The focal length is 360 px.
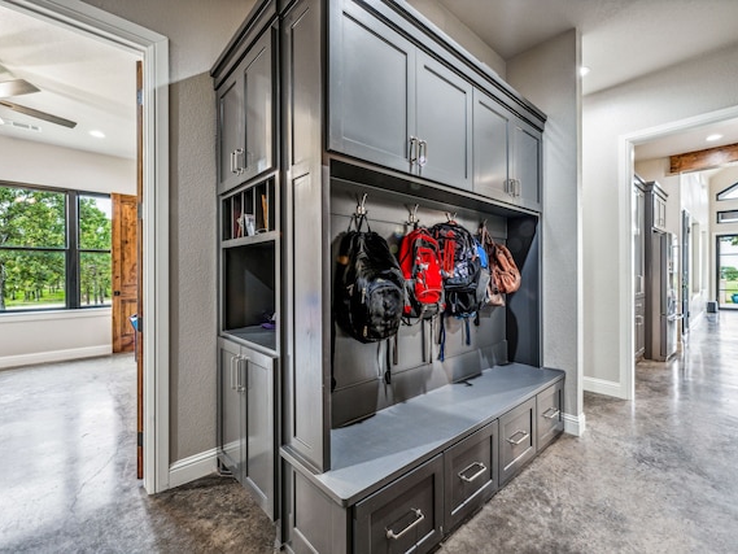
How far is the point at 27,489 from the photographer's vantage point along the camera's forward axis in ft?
6.87

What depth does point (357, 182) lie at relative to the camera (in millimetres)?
1894

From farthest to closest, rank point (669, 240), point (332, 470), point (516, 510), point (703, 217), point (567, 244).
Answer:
point (703, 217), point (669, 240), point (567, 244), point (516, 510), point (332, 470)

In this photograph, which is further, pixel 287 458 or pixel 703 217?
pixel 703 217

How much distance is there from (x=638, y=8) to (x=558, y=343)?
2526 mm

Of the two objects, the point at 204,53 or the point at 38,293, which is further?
the point at 38,293

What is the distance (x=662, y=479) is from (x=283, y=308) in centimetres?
239

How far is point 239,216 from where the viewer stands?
219 centimetres

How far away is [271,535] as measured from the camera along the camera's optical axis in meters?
1.69

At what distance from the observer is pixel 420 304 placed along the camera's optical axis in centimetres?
203

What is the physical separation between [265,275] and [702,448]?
10.6ft

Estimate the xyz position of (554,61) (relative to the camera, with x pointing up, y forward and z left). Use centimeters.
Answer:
(172, 280, -149)

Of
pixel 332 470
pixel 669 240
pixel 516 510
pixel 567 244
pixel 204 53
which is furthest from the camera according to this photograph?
pixel 669 240

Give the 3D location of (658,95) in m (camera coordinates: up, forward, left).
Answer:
(1.71, 3.24, -2.73)

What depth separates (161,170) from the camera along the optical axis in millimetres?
2034

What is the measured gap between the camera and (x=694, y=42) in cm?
283

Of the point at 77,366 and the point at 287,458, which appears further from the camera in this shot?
the point at 77,366

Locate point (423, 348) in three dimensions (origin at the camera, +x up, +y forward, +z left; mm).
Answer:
(-456, 2286, -354)

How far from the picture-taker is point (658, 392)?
3.48 m

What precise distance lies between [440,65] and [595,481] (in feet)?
8.23

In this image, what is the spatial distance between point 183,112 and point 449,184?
1583 mm

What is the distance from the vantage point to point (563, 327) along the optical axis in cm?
268

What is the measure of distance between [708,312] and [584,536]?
38.7 feet
